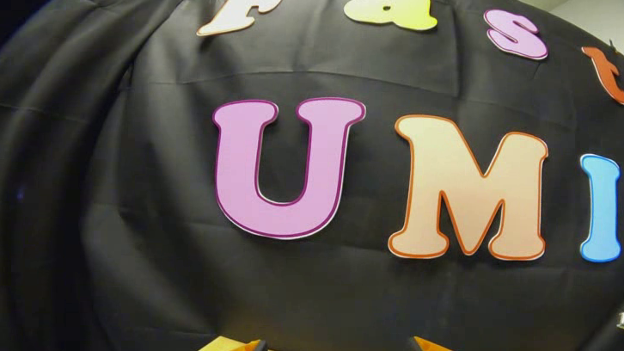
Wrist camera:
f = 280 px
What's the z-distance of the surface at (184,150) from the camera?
62.8cm
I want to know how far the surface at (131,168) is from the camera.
65.4cm
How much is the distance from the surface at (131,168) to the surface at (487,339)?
101.0cm
